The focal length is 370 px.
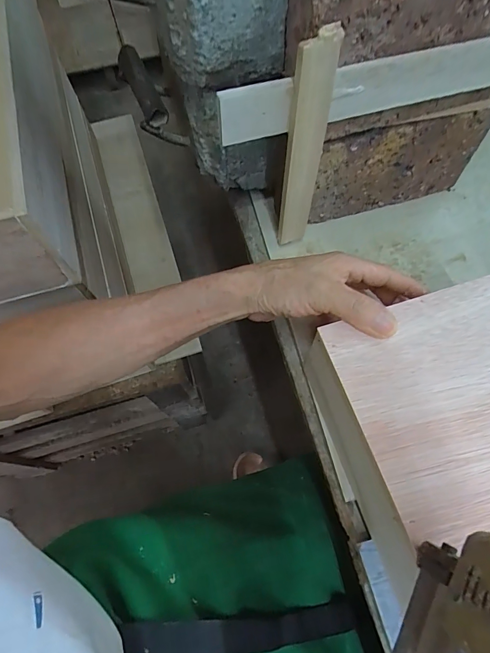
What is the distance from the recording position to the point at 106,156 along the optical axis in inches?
34.02

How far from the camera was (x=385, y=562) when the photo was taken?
0.912 feet

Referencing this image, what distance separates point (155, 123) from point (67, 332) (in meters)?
0.22

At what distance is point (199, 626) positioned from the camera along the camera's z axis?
0.28 metres

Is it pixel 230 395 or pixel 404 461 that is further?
pixel 230 395

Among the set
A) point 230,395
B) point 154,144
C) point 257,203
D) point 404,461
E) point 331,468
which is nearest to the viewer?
point 404,461

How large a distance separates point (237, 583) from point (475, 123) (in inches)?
18.67

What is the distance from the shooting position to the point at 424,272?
15.31 inches

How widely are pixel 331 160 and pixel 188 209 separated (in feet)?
3.13

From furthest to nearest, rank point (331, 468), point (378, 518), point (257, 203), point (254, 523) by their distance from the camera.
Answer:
point (257, 203) → point (254, 523) → point (331, 468) → point (378, 518)

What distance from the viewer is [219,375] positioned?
3.470ft

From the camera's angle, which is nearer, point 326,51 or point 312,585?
point 326,51

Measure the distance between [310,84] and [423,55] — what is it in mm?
94

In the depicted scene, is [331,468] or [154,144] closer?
[331,468]

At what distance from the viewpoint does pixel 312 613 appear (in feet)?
1.08

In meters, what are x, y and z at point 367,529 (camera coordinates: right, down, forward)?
(0.098, 0.163, 0.292)

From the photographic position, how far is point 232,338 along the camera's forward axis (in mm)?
1083

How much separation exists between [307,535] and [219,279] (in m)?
0.26

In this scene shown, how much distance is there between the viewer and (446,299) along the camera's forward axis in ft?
0.90

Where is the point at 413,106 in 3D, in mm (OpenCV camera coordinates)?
(139, -181, 313)

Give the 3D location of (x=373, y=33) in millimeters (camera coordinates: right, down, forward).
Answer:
(84, -191, 251)

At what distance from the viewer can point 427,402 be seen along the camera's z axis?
24.3 cm

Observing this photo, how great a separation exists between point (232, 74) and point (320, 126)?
0.260 ft
